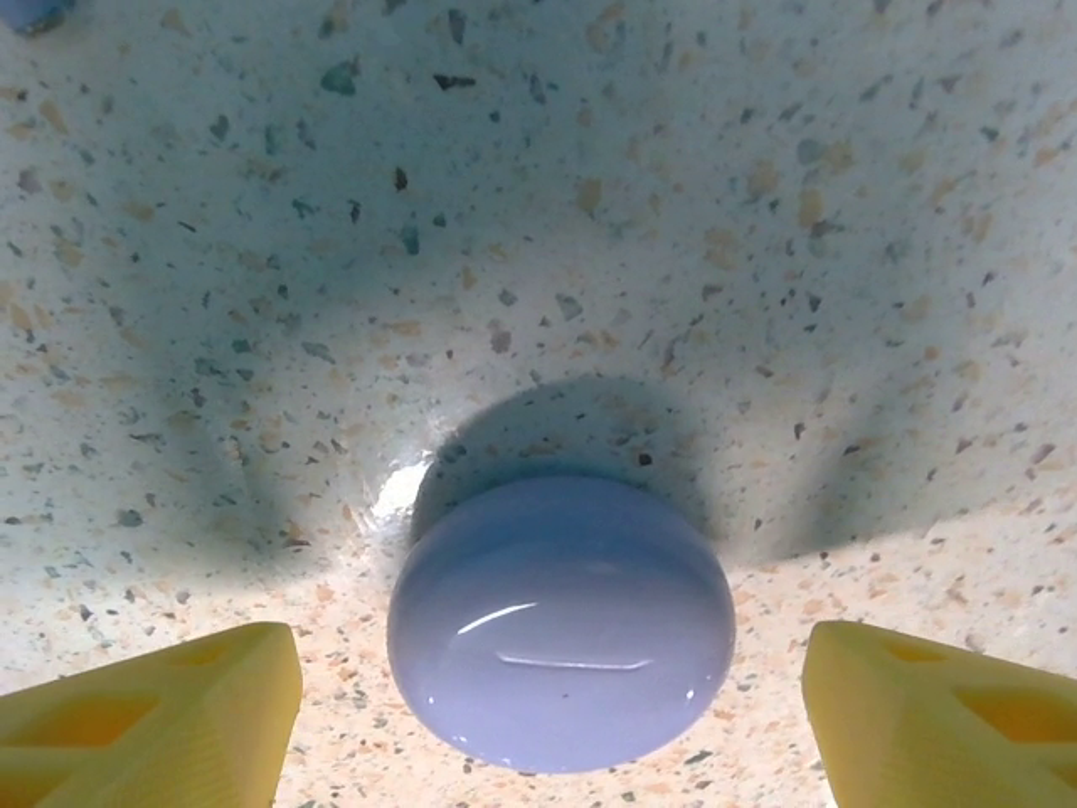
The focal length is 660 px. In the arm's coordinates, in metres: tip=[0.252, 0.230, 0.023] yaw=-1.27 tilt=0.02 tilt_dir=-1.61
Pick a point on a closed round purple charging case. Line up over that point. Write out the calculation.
Closed round purple charging case: pixel (561, 620)
Where the gripper would land: (550, 655)
Gap right in the picture: about 0.001 m
Gap up in the picture: about 0.011 m
Picture right, in the arm's axes = (cos(yaw), sin(yaw)) = (cos(-1.27), sin(-1.27)) = (0.296, -0.955)
Picture up, in the arm's axes = (-sin(yaw), cos(yaw)) = (0.955, 0.296)
Move = gap right * picture right + gap up * picture up = 0.001 * (0.296, -0.955) + 0.011 * (0.955, 0.296) = (0.011, 0.002) m
Target = tip + move = (0.252, 0.230) + (0.011, 0.002) = (0.263, 0.232) m
Length of the move = sqrt(0.011^2 + 0.002^2) = 0.011 m
Lined up before the move (within 0.02 m)? 0.011 < 0.02, so yes
